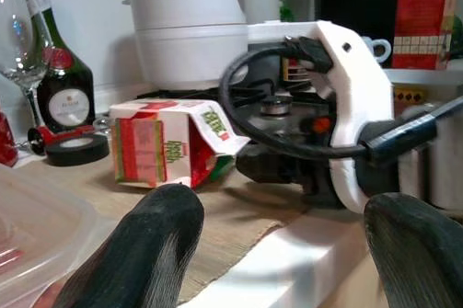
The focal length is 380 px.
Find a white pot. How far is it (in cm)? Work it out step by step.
Location: (187, 58)
Endpoints: (191, 26), (194, 89)
Size in the image = sqrt((194 - 191)**2 + (89 - 26)**2) = 63 px
True size ~ 9.3 cm
Distance = focal length * true size / size in the image = 380 * 9.3 / 63 = 56.1 cm
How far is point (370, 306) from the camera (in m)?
0.376
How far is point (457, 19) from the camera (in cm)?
98.7
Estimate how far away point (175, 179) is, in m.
0.314
